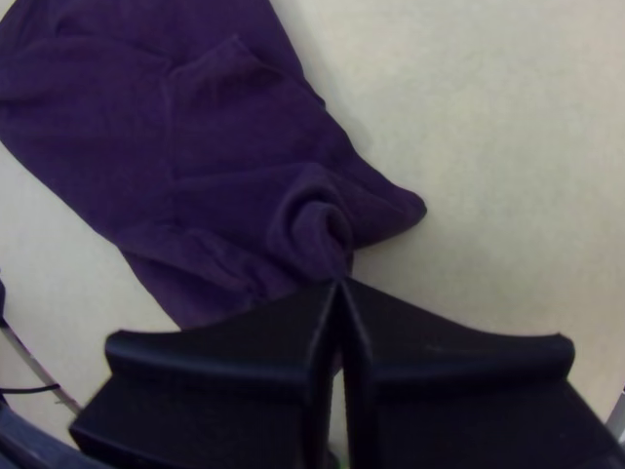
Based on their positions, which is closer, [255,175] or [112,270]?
[255,175]

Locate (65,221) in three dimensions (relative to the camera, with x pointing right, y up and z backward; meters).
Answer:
(-0.209, 0.004, -0.227)

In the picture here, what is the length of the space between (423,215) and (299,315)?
15.7 centimetres

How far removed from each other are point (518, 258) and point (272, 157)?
0.586 ft

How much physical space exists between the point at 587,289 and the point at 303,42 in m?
0.29

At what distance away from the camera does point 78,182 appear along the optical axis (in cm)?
20.9

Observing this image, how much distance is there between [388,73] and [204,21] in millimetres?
146

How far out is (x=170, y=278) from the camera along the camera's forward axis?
204mm

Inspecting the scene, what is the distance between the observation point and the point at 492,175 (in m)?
0.20

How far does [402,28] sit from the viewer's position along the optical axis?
8.35 inches

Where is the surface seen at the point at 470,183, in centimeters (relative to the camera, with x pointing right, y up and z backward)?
(10.6, 3.3, -20.5)

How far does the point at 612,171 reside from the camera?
19.4 cm

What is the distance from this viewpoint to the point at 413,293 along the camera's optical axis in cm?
20.6

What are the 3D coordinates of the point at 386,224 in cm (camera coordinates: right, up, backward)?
(4.3, 0.5, -19.3)

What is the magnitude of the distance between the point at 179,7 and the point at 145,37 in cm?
3.7

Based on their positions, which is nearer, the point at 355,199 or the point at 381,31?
the point at 355,199

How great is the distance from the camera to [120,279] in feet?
0.72

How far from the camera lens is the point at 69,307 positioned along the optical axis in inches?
8.87

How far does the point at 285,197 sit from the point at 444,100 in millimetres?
130

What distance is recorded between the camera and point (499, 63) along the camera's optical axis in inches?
8.09
